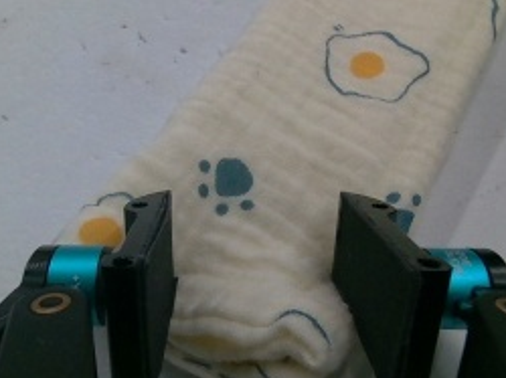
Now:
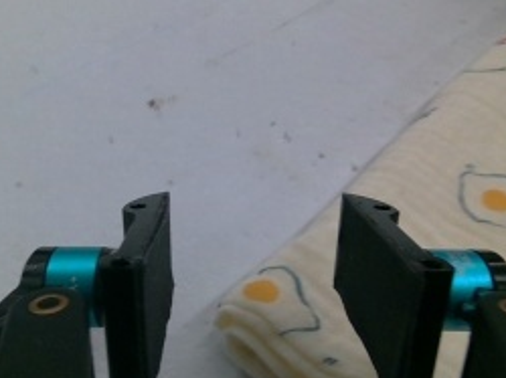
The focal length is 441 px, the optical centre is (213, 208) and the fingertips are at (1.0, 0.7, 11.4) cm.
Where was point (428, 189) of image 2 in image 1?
[288, 62]
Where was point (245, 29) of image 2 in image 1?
out of view
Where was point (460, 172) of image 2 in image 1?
[327, 37]
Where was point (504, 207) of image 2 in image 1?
[374, 71]
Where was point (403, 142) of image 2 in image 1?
[264, 10]
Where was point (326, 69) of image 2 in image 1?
out of view
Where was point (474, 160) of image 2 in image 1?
[344, 19]
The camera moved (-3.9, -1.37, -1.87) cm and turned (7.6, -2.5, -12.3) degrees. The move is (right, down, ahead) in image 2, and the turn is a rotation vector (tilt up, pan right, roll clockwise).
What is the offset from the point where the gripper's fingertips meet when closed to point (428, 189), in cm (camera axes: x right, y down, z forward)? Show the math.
Same point in image 1: (288, 62)
Lens distortion: small
Without the rotation = (288, 62) rotated by (-7.6, 2.5, 12.3) degrees = (328, 144)
Disparity in x = 328 - 428 = -100 px
Pixels from centre = 328 - 213 = 115 px
Depth = (focal length * move right - pixels from centre * move ahead) / disparity = (441 * (-3.9) - 115 * (-1.87)) / (-100) = (-1719.9 - (-215.05)) / (-100) = -1504.85 / (-100) = 15.0 cm
Right of the camera = (x - centre x) * depth / focal length = (428 - 213) * 15.0 / 441 = 7.3 cm
Down from the camera = (y - centre y) * depth / focal length = (189 - 208) * 15.0 / 441 = -0.6 cm
Offset = (right, down, depth) - fingertips = (7.3, -0.6, 15.0) - (1.0, 0.7, 11.4) = (6.3, -1.3, 3.6) cm
Is that point where the fingertips would close? no
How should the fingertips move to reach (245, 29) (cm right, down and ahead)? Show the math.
Same point in image 1: out of view, so can't triangulate
Depth: about 23.0 cm
Right of the camera = (x - centre x) * depth / focal length = (245 - 213) * 23.0 / 441 = 1.7 cm
Down from the camera = (y - centre y) * depth / focal length = (29 - 208) * 23.0 / 441 = -9.3 cm
Offset = (right, down, depth) - fingertips = (1.7, -9.3, 23.0) - (1.0, 0.7, 11.4) = (0.7, -10.0, 11.6) cm
Is that point where the fingertips would close? no
